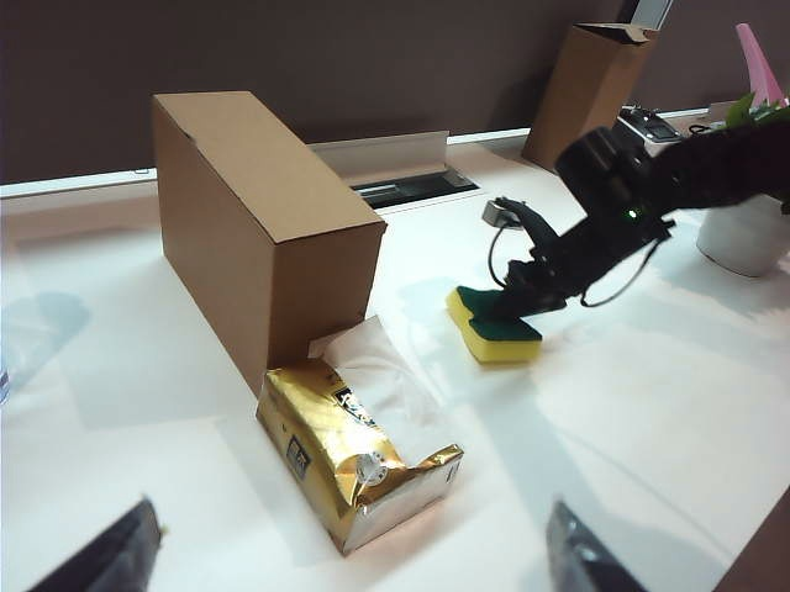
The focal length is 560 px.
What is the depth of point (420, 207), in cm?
81.6
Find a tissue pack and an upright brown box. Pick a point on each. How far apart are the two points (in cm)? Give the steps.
Tissue pack: at (352, 450), depth ≈ 38.6 cm
Upright brown box: at (261, 222), depth ≈ 37.8 cm
Gap across the image ≈ 16.8 cm
Depth gap = 38.6 - 37.8 = 0.8 cm
Straight-line distance = sqrt(gap across the image^2 + depth gap^2) = sqrt(16.8^2 + 0.8^2) = 16.8 cm
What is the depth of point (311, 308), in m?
0.426
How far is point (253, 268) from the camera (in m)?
0.405
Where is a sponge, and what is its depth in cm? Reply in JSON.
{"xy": [500, 334], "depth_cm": 57.7}
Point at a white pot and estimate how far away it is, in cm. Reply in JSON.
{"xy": [741, 236], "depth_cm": 84.8}
